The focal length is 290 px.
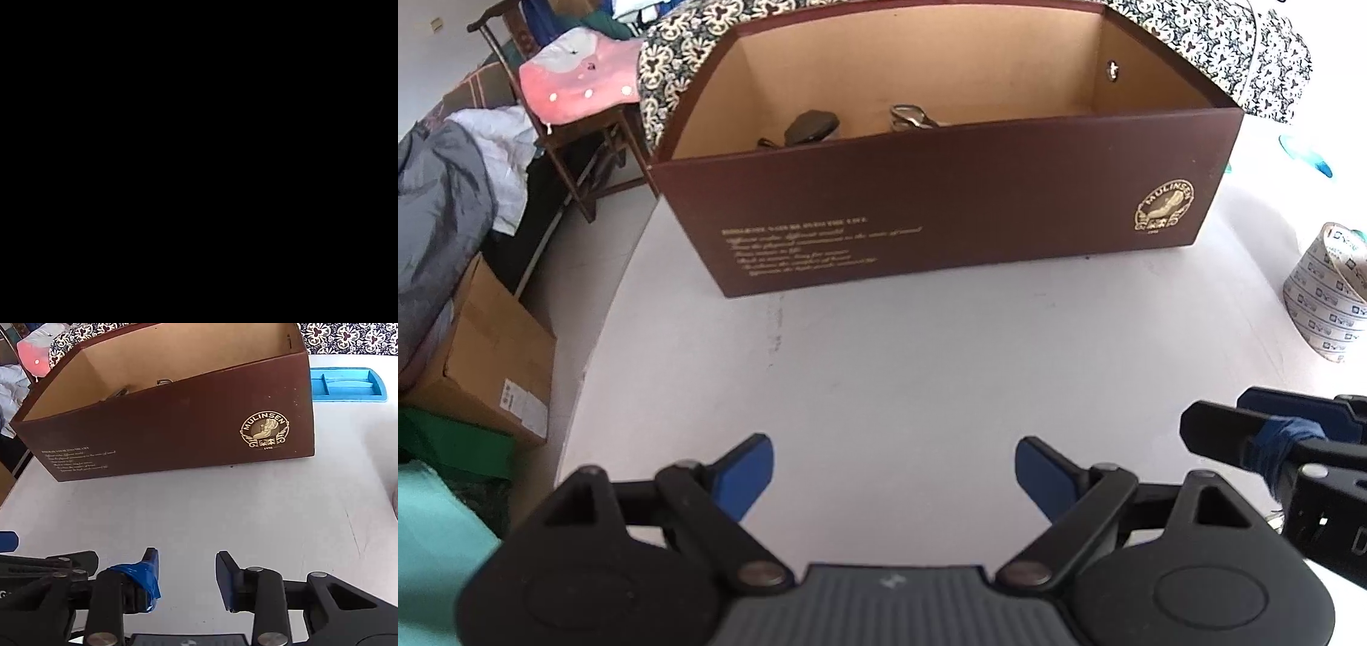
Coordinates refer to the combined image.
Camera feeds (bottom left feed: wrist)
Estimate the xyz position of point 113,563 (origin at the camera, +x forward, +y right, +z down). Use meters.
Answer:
(0.253, -0.078, 0.072)

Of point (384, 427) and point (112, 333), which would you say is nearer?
point (384, 427)

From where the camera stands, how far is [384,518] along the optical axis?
211 mm

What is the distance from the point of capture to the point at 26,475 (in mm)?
391

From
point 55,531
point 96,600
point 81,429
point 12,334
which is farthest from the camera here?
point 12,334

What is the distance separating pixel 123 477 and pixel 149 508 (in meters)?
0.065

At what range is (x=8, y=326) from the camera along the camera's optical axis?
4.459 feet

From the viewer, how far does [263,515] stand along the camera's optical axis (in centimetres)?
24.8

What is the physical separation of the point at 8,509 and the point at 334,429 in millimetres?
438

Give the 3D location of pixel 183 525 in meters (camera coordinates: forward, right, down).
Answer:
(0.262, -0.014, 0.037)

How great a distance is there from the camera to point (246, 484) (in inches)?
10.82

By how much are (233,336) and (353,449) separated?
0.748 feet

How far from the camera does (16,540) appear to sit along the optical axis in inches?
8.53

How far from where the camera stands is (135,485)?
12.31 inches

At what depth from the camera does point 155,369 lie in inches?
16.82

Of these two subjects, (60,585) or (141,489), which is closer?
(60,585)

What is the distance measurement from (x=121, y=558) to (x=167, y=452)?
110mm
